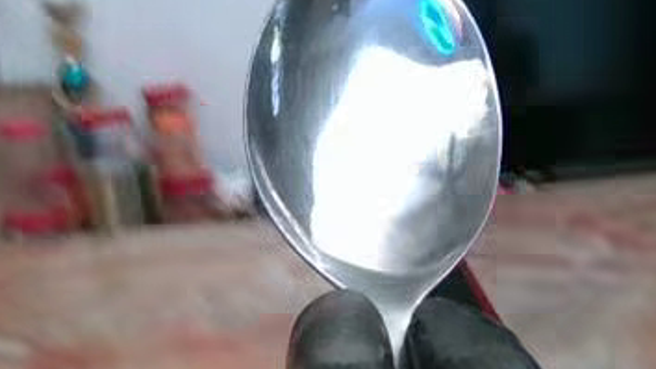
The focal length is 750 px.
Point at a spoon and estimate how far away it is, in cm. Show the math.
Location: (375, 117)
Opposite edges: (268, 23), (485, 221)
Size in the image = √((485 − 268)² + (221 − 23)²) = 294 px
Actual size ≈ 4.6 cm
Depth = focal length × actual size / size in the image = 750 × 4.6 / 294 = 11.7 cm
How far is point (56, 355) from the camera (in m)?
0.550
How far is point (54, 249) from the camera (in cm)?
88.6
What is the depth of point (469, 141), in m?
0.120
